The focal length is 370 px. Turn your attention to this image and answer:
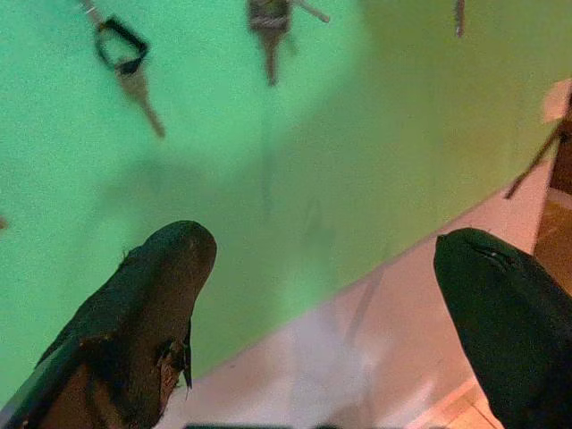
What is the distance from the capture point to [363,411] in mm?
558

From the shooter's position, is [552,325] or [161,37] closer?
[552,325]

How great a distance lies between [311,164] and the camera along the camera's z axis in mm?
278

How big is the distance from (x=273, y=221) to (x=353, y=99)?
11.0 centimetres

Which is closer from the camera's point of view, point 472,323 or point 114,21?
point 472,323

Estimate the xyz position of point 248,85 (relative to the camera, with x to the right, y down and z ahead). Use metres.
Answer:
(-0.025, -0.079, 0.225)

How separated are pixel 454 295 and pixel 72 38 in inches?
7.73

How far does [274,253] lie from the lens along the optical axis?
30.7 cm

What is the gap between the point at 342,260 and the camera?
0.353 meters

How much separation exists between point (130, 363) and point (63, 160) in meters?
0.175

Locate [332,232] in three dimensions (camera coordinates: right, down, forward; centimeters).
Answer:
(3.9, 1.7, 32.7)

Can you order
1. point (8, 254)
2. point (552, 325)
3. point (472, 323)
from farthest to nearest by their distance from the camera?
point (8, 254) > point (472, 323) > point (552, 325)

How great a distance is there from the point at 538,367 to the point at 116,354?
72mm

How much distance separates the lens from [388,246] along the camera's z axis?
1.228 ft

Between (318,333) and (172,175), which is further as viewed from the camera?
(318,333)

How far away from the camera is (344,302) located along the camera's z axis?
390 mm

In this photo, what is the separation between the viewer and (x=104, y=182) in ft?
0.700

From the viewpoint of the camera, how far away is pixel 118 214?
0.226 metres

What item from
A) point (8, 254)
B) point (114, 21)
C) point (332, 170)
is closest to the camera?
point (114, 21)

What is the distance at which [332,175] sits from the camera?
293 mm

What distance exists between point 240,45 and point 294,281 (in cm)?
20.7

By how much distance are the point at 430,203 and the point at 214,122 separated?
0.242 m

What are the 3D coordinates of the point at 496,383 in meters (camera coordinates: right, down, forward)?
(0.042, 0.034, 0.073)
